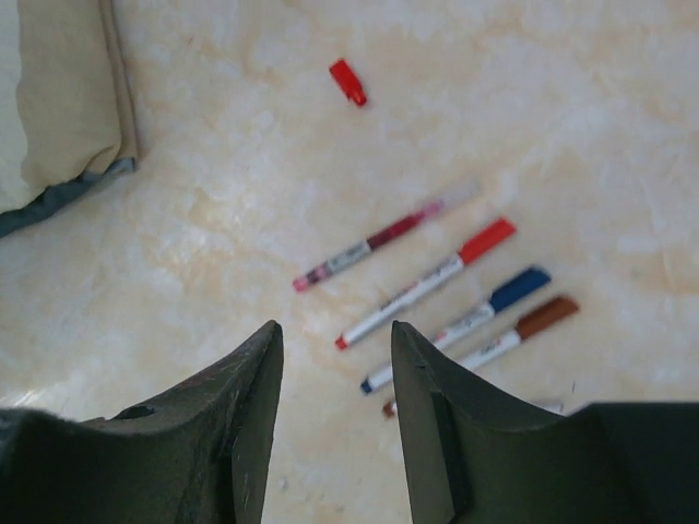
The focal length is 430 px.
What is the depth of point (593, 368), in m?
0.272
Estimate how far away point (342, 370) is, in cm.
29.6
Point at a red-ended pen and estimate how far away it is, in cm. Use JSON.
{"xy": [464, 190], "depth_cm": 28.8}
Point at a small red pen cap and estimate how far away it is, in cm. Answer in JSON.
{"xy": [341, 71], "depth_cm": 29.5}
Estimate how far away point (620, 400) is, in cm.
26.9
